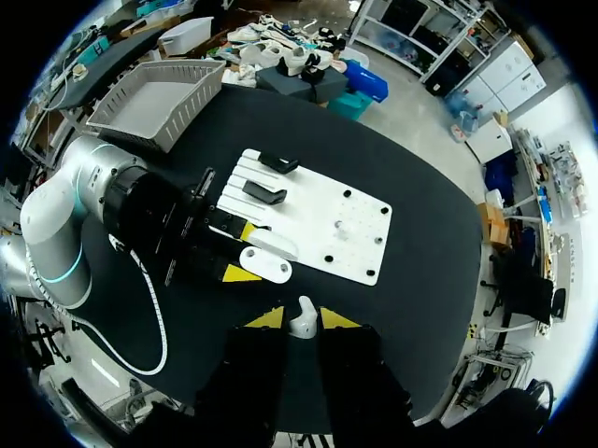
Say how far point [255, 127] is from the white board seen at [346, 224]. Use inches. Leave out the unit.
Answer: 10.3
Along the viewing direction, how far away is point [318, 205], in inches? Leave out the unit.
Answer: 12.9
What's the front-to-back distance from point [351, 269] to point [375, 139], relative to the camera, in inches? Leave out the unit.
Answer: 3.0
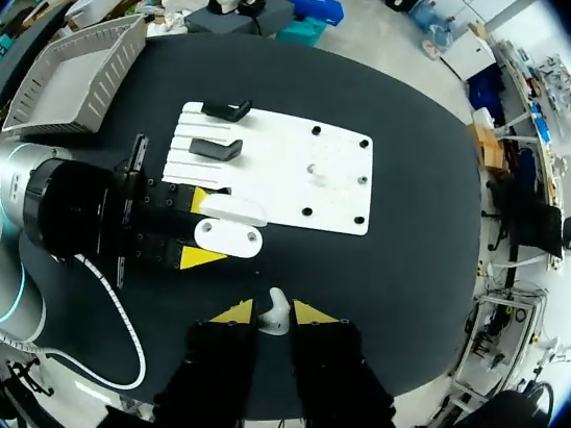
Say how far point [205, 105] is from point [263, 367]. Use inches. Leave out the unit.
Answer: 15.2
Along the viewing direction, how far away is point [121, 156], in inches? Leave out the unit.
Answer: 10.1
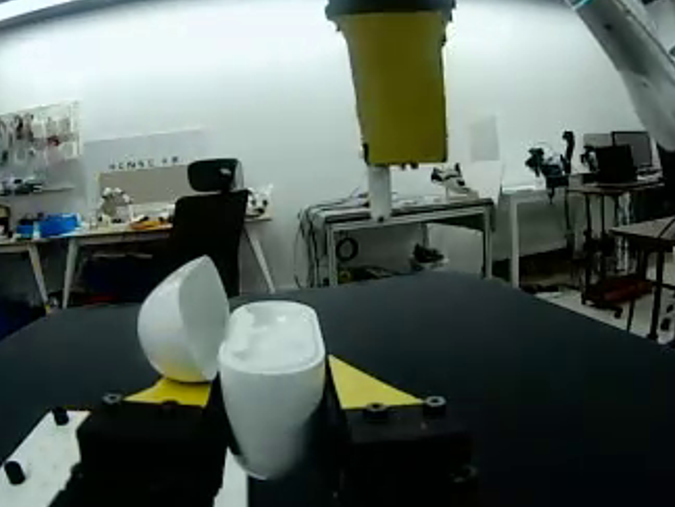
Say how far point [542, 384] is from the case seen at [271, 389]. Use inches. Leave out the unit.
Answer: 11.6
Along the viewing direction, how far away is point [176, 182], in inches? Leave out the unit.
Answer: 111.9
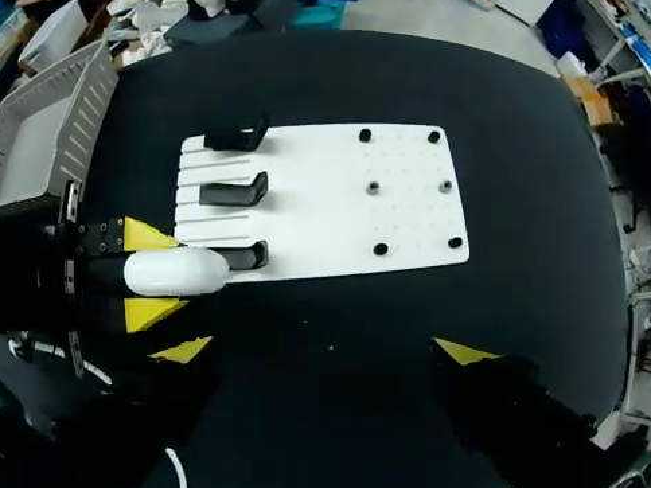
Say how far point [410, 367] is from the white stand board seen at [346, 191]. Use inches. Leave out the unit.
Answer: 7.4
Along the viewing direction, how far away is the white stand board seen at [346, 191], in inches? Leave out the unit.
Answer: 10.7
